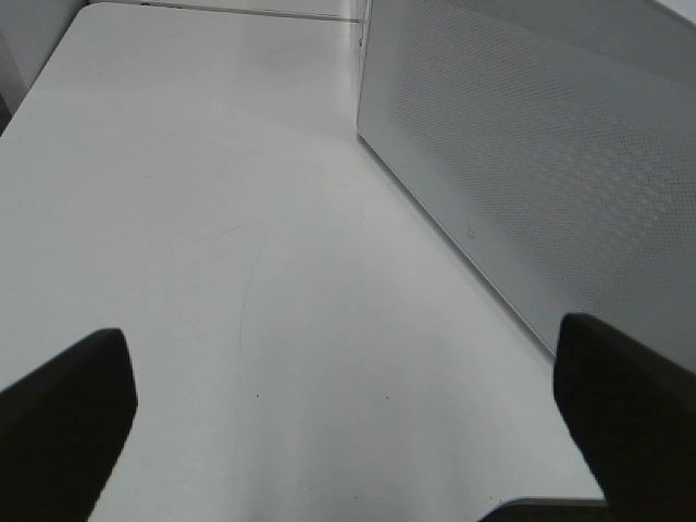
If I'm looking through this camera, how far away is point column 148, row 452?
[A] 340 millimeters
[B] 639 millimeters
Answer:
[A] 340 millimeters
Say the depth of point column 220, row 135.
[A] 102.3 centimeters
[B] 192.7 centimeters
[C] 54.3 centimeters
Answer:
[C] 54.3 centimeters
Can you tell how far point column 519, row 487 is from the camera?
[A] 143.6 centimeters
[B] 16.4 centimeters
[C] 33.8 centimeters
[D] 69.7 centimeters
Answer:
[C] 33.8 centimeters
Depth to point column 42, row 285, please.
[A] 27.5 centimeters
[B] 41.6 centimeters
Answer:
[B] 41.6 centimeters
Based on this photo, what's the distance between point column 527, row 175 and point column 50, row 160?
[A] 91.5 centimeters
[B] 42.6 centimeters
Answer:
[B] 42.6 centimeters
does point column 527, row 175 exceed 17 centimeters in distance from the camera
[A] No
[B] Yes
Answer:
[B] Yes
